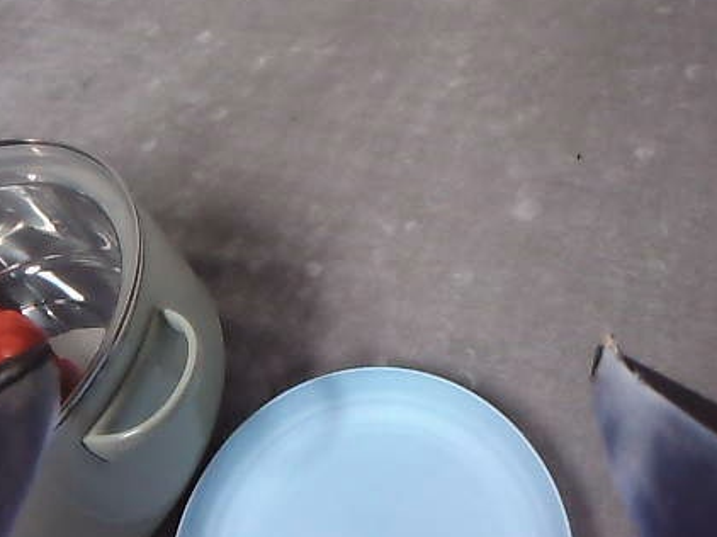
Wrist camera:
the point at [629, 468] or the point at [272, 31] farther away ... the point at [272, 31]
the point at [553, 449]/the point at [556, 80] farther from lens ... the point at [556, 80]
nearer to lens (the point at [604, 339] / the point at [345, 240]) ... the point at [604, 339]
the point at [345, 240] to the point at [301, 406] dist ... 131 mm
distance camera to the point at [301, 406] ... 441 mm
